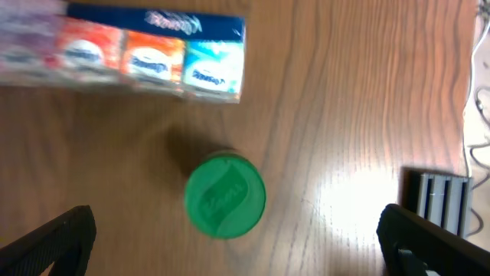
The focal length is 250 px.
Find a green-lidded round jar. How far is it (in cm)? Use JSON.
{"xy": [225, 188], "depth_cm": 19.5}
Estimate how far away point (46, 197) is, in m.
0.269
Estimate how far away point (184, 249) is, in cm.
27.8
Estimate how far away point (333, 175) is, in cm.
28.7
